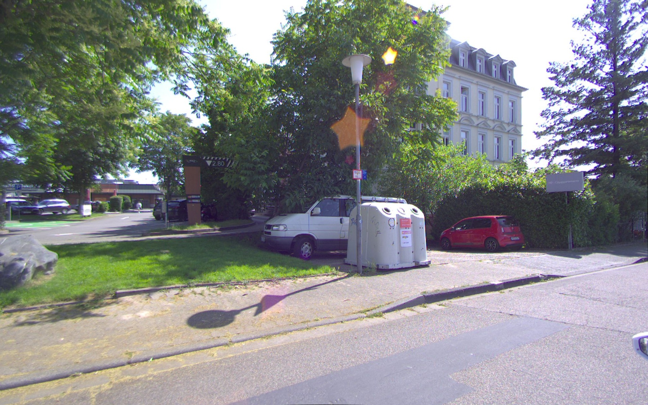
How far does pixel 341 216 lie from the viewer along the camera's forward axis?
9.65 m

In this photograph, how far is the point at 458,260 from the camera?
889 cm

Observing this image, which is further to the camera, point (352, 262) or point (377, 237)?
point (352, 262)

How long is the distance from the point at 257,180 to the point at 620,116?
909 inches

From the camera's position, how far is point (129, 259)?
6253 millimetres

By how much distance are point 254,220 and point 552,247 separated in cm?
1381

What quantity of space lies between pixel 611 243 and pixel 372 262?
44.6ft

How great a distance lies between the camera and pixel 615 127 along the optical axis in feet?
69.5

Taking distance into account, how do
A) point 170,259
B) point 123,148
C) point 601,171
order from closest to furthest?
point 170,259, point 601,171, point 123,148

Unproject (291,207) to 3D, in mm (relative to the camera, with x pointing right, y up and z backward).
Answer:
(-1015, -72, -9528)

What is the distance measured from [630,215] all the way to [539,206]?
7187mm

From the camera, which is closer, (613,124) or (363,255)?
(363,255)

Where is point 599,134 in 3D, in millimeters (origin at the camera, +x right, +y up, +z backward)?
(18778, 4672, -22856)

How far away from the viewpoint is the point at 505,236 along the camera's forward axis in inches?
521

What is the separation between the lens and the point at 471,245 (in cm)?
1560

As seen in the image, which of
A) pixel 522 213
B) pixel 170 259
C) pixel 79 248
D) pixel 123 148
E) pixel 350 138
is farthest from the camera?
pixel 123 148

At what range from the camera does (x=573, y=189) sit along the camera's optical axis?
13202 mm

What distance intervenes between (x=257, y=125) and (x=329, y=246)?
5.29 meters

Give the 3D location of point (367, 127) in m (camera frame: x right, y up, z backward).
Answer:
(1.15, 2.10, -9.39)

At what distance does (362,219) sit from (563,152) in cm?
2274

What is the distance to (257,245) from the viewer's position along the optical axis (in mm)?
9435

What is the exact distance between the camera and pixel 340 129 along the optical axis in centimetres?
957

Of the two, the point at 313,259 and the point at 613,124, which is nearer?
the point at 313,259
